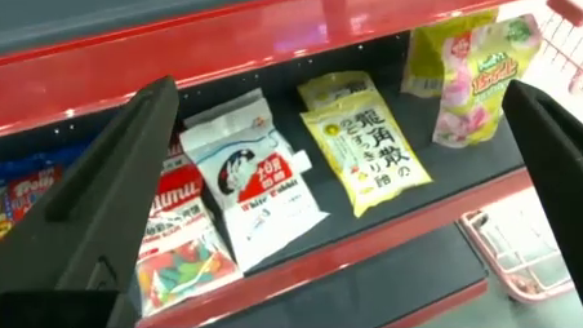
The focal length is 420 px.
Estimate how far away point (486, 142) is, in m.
0.689
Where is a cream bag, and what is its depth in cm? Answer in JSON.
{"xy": [366, 151], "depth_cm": 63.6}
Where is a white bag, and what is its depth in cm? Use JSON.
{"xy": [254, 189], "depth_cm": 57.9}
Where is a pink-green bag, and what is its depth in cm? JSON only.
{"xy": [475, 84], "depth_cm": 59.9}
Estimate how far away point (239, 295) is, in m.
0.540
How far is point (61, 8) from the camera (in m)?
0.226
